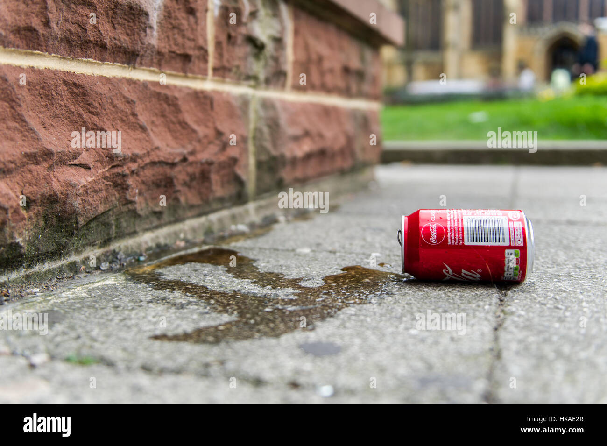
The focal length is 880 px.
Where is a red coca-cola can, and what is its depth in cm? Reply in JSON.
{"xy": [467, 244], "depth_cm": 77.9}
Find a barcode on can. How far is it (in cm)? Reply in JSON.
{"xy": [486, 230], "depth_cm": 77.8}
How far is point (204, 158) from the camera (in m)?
0.993
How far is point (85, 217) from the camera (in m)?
0.814
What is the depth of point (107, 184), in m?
0.840
